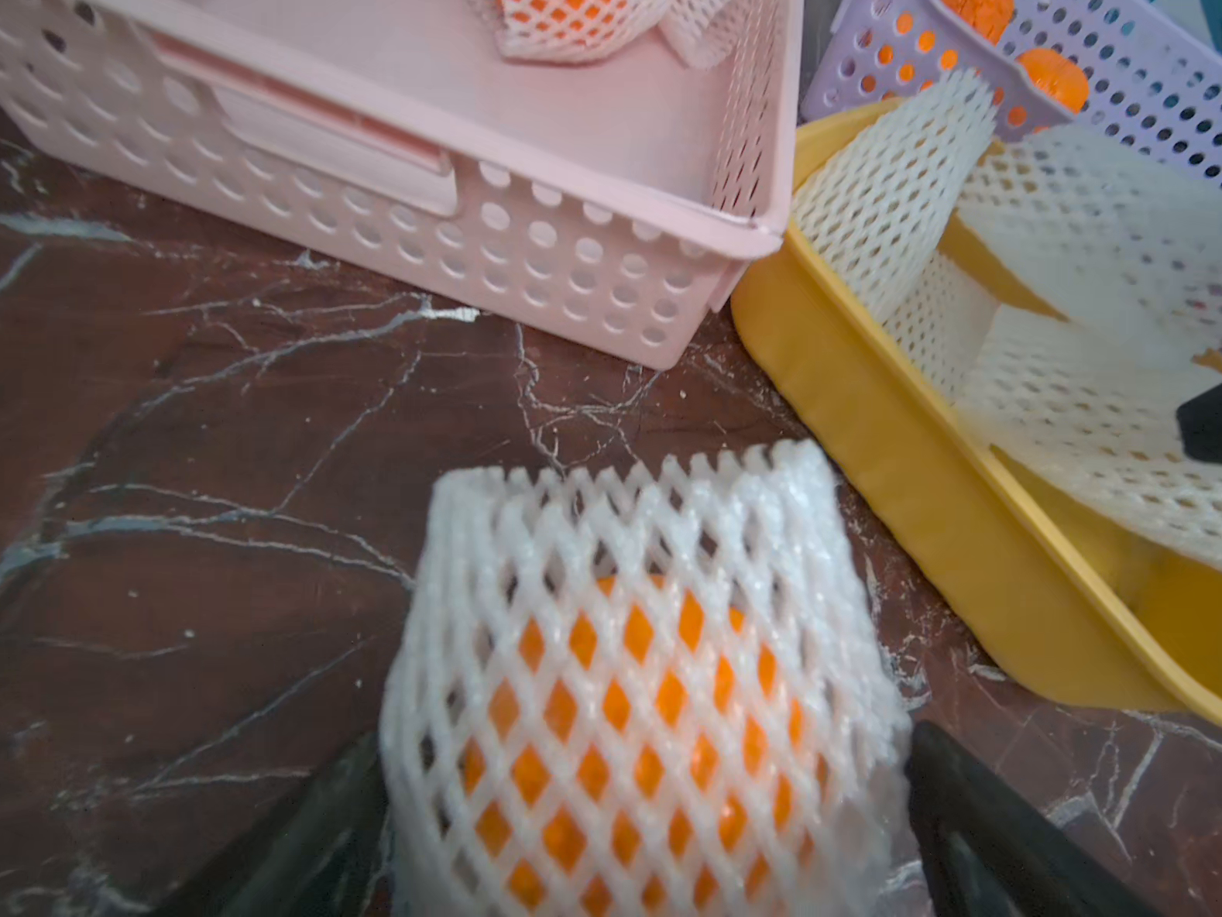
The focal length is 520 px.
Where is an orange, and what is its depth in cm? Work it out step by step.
Location: (1058, 76)
Endpoints: (1025, 53), (1087, 97)
Size in pixels = √((1087 - 1025)² + (97 - 53)²) = 76 px
Real size ≈ 5.4 cm
Depth = focal length × real size / size in pixels = 520 × 5.4 / 76 = 36.9 cm
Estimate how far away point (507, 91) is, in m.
0.262
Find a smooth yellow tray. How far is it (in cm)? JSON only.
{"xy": [1110, 621], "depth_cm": 15.0}
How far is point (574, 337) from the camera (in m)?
0.206
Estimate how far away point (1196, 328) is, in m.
0.188
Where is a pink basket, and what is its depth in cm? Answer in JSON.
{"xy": [258, 108], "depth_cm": 14.0}
